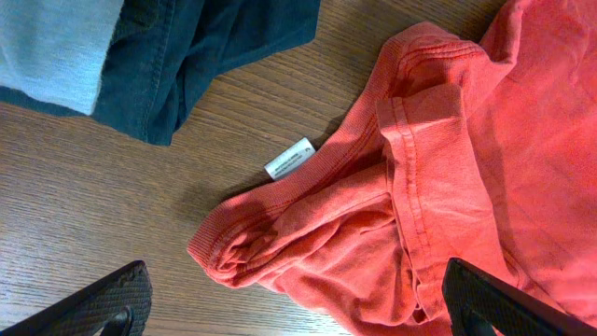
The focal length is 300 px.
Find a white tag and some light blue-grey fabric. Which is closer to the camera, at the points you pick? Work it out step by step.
White tag: at (290, 158), depth ≈ 19.7 cm
Light blue-grey fabric: at (47, 47), depth ≈ 9.9 cm
Depths: 9.9 < 19.7
Closer to the camera: light blue-grey fabric
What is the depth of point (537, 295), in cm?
26.9
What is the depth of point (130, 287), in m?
0.084
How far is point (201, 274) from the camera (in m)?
0.208
